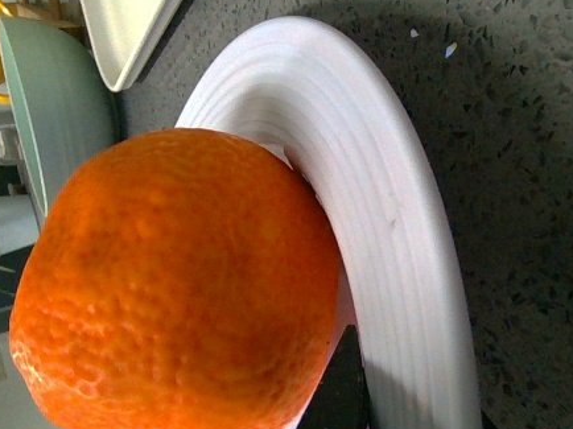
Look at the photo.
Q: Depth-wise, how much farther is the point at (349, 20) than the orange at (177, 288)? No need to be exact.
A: Approximately 4 centimeters
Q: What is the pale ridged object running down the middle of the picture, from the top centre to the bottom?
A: It is the rim of a white dish with ridges along it.
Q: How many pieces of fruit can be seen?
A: Just one
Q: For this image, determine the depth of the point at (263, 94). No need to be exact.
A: Approximately 13 centimeters
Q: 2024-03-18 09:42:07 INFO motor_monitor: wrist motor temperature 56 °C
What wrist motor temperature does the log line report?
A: 56 °C
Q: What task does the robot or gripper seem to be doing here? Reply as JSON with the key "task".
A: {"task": "moving a fruit into or out of a dish"}
